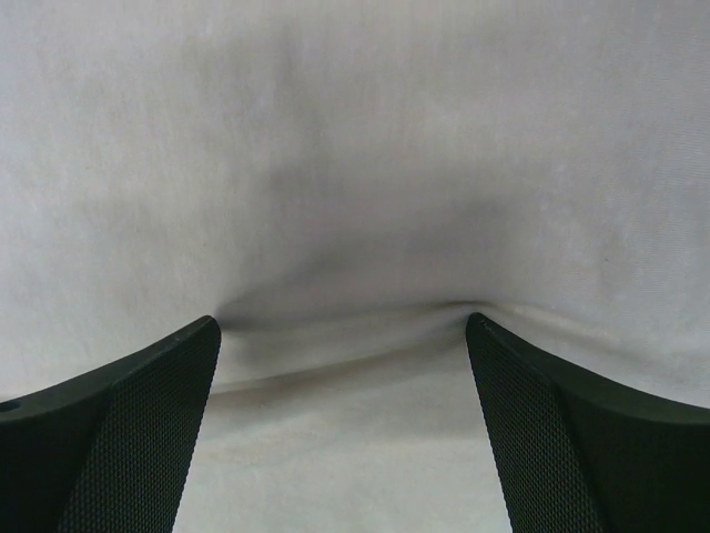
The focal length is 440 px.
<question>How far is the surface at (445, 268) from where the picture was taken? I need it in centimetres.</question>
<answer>14.3cm</answer>
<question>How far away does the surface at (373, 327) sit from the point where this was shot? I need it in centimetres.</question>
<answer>15.3cm</answer>
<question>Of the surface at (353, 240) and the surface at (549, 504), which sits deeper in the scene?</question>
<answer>the surface at (353, 240)</answer>
